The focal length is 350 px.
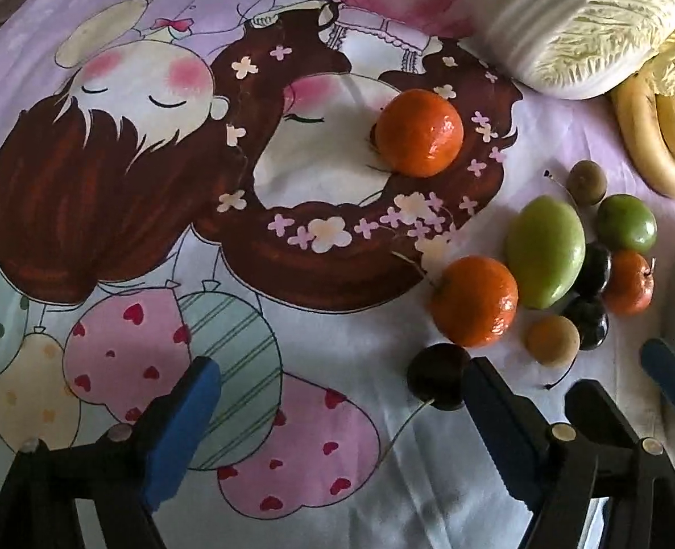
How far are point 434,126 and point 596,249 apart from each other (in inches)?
4.28

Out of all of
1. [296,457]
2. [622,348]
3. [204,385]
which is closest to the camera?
[204,385]

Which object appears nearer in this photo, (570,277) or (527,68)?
(570,277)

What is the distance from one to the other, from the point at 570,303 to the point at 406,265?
3.64 inches

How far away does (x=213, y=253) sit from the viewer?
0.138 meters

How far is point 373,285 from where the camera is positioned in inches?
5.73

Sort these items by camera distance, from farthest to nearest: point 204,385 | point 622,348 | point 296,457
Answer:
1. point 622,348
2. point 296,457
3. point 204,385

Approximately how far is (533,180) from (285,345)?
158mm

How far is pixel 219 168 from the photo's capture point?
0.146 m

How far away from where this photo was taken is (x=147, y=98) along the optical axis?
5.56 inches

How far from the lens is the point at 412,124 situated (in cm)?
13.4

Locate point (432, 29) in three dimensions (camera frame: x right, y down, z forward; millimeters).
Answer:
(64, -164, 187)

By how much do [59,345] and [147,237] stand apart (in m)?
0.066

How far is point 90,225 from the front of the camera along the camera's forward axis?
130 millimetres

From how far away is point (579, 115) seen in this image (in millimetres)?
186

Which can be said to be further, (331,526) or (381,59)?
(381,59)

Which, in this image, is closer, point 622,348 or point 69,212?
point 69,212

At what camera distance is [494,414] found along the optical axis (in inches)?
3.51

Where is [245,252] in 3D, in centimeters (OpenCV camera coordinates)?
(-3.8, -0.9, 14.0)

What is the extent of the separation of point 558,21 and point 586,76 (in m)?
0.041

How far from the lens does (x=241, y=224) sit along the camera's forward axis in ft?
0.468

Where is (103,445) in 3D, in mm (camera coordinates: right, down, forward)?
(-57, 42, 63)

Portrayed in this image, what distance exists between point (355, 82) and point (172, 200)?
4.37 inches
